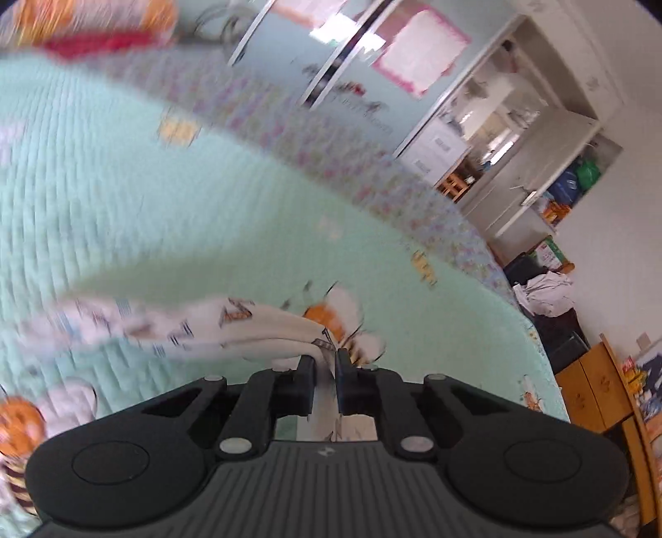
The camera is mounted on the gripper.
Seen from the camera, the point at (131, 244) lies at a depth of 11.0 in.
Seen from the camera, the point at (555, 208) lies at a depth of 81.1 in.
Seen from the camera, the point at (195, 137) lies at a depth of 19.2 in.
